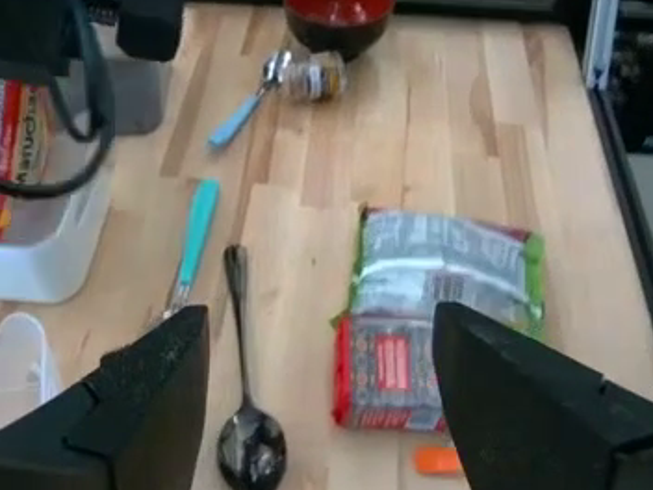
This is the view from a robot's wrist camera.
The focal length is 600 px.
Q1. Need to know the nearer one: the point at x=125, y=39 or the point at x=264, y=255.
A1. point at x=125, y=39

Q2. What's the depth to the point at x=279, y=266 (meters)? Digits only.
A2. 0.487

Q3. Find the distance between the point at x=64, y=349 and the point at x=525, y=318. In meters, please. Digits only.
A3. 0.336

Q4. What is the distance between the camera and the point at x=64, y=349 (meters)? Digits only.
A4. 0.433

